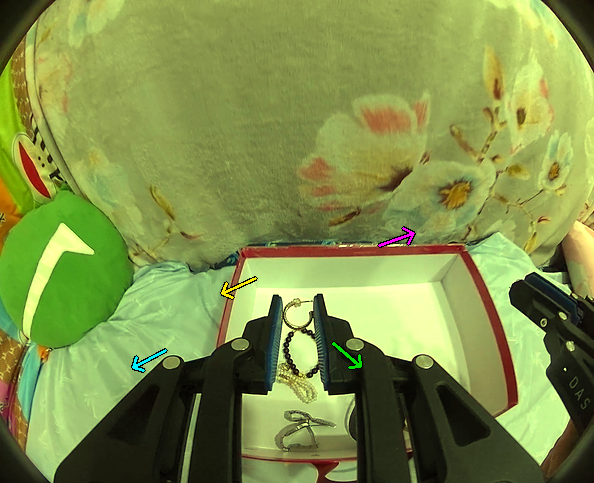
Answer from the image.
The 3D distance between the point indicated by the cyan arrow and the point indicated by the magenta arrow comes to 20.9 in.
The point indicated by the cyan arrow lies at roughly 9.7 in from the camera.
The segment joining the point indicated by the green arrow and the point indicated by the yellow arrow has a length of 12.8 in.
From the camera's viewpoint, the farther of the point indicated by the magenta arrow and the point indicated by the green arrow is the point indicated by the magenta arrow.
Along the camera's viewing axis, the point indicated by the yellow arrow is 13.9 in out.
